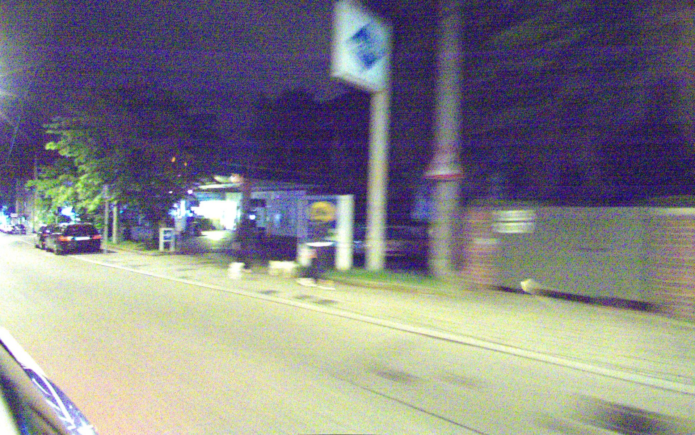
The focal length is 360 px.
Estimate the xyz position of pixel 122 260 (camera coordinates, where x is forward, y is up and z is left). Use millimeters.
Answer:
(15389, -1814, 9379)

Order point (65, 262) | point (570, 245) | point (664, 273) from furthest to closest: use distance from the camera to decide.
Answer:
point (65, 262) → point (570, 245) → point (664, 273)

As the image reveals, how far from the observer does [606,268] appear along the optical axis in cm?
561

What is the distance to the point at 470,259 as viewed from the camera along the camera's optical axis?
782cm

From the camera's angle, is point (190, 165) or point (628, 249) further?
point (190, 165)

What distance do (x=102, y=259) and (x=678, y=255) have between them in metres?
18.6

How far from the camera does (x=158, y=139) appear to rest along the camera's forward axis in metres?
17.4

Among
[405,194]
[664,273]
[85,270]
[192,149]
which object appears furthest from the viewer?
[405,194]

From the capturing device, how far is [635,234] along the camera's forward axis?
534 centimetres

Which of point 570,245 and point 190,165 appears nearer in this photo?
point 570,245

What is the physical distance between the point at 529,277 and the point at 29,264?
690 inches

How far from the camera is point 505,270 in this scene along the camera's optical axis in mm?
6715

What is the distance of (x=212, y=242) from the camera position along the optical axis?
90.0ft

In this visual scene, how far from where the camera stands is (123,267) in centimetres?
1263

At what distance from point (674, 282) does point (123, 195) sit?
66.6 ft

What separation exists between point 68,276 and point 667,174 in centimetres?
1872

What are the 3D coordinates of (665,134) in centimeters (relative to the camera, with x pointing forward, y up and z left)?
(1183, 259, -1061)

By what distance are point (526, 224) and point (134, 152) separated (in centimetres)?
1669

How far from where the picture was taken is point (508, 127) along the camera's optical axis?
7517 mm

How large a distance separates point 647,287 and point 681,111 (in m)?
14.4

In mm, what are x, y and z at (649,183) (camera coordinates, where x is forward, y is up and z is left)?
(12965, 1122, -11030)

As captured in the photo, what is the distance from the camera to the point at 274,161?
4182 cm

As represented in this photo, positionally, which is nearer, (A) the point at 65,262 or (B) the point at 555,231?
(B) the point at 555,231
